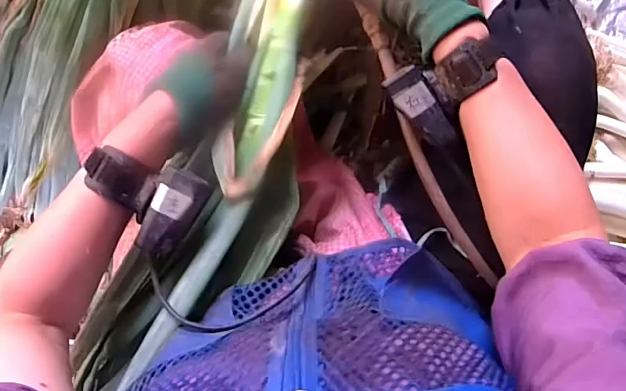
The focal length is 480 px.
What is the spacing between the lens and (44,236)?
1.045 feet

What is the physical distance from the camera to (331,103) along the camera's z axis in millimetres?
789

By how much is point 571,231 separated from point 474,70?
0.142 meters

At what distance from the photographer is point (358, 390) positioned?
0.246 meters

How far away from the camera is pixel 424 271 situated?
13.46 inches

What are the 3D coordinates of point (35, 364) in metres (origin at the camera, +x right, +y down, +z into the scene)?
(-0.171, 0.118, 0.260)

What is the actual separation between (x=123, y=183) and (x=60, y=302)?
0.109m

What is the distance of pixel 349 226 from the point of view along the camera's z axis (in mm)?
491

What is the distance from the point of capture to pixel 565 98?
355 mm

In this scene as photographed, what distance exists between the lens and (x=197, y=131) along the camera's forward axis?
0.380 m

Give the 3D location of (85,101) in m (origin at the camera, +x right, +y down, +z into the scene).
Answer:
(-0.255, -0.100, 0.491)

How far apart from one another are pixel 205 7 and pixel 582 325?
0.524 metres

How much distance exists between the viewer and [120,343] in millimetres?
402

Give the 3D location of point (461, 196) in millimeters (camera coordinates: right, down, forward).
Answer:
(126, 4, 398)

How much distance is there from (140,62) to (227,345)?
309mm

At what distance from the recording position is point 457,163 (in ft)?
1.284
